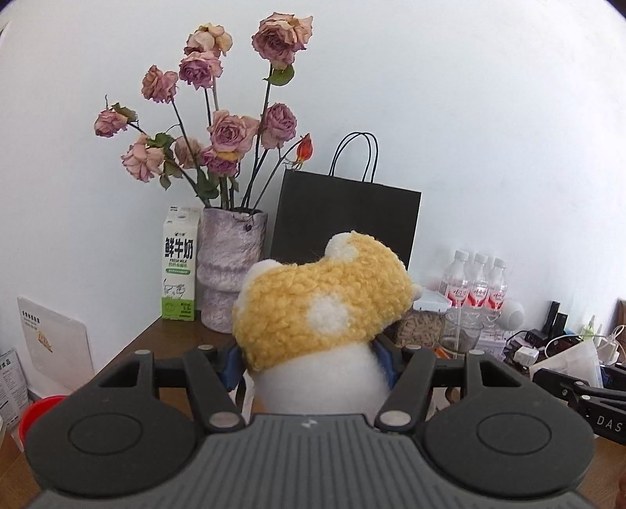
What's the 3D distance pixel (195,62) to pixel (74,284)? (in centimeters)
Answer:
About 73.5 centimeters apart.
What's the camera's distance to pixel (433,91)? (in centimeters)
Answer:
55.4 centimeters from the camera.
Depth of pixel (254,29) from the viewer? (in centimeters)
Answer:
I'd say 52.4 centimeters.
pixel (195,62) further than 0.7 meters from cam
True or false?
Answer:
false
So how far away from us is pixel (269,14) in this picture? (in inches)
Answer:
20.2 inches.
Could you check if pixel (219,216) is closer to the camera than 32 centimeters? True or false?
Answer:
false
